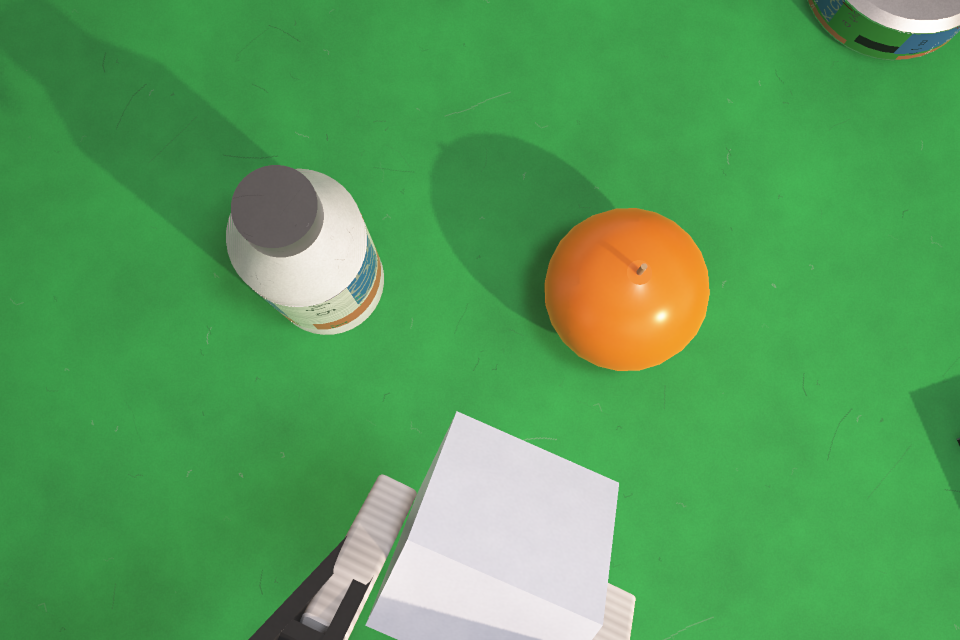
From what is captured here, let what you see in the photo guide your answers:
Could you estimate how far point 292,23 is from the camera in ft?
1.450

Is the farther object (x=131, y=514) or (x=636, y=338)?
(x=131, y=514)

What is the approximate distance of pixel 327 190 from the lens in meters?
0.332

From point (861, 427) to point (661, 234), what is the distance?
0.140m

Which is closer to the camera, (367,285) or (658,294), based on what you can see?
(658,294)

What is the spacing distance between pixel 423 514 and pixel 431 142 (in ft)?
0.940

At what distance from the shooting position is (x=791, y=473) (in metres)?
0.404

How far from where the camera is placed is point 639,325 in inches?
13.96

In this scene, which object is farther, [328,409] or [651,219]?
[328,409]

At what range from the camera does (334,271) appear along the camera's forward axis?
13.09 inches

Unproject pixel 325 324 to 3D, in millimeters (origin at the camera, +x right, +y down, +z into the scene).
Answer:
(-68, 2, 388)

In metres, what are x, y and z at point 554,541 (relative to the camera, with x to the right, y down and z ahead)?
(0.015, 0.045, 0.180)

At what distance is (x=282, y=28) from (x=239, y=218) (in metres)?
0.176

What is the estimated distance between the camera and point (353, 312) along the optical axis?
0.388 m

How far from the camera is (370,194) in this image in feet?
1.399

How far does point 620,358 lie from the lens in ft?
1.202

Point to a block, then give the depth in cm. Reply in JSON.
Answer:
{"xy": [500, 545], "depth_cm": 17.4}

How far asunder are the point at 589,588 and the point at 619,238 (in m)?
0.207
